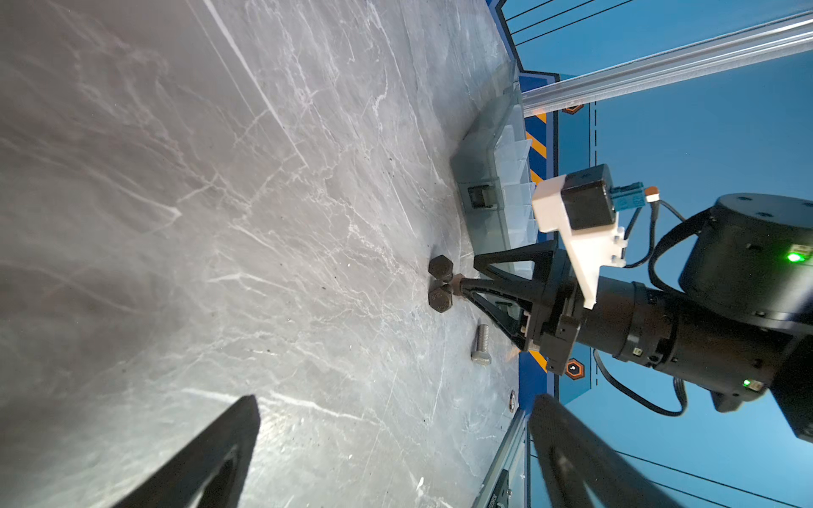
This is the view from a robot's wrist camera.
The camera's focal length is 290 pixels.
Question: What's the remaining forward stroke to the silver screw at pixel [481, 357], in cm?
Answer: 22

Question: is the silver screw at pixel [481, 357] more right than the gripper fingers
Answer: Yes

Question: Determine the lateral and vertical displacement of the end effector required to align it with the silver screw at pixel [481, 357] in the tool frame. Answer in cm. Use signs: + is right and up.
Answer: (12, -21)

